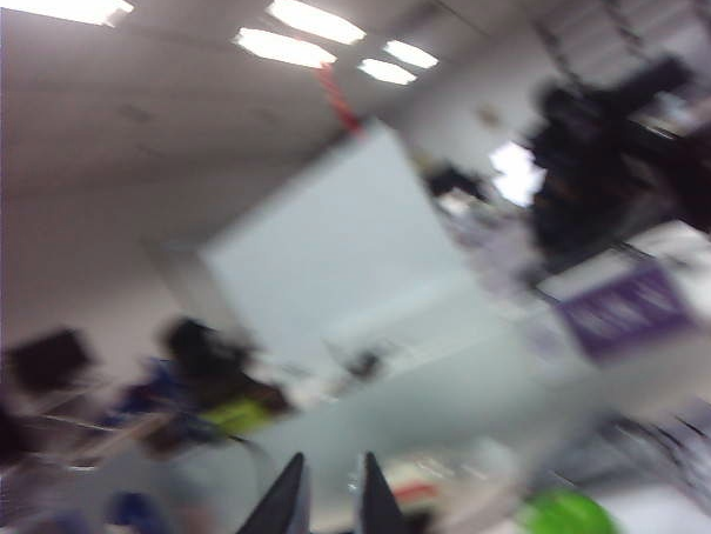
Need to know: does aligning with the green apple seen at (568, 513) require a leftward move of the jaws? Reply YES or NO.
NO.
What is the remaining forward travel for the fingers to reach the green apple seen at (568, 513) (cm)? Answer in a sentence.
I'd say 19.0 centimeters.
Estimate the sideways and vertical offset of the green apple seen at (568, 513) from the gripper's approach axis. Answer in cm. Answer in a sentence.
Go 14.9 centimeters right and 31.1 centimeters down.
